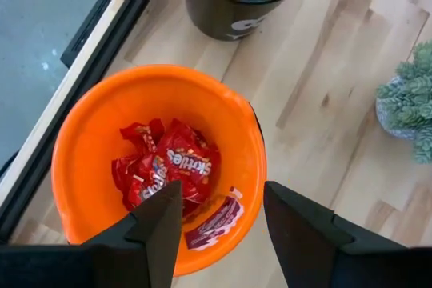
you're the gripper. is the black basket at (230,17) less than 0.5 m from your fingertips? yes
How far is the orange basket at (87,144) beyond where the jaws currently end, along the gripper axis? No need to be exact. 0.11 m
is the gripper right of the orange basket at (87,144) yes
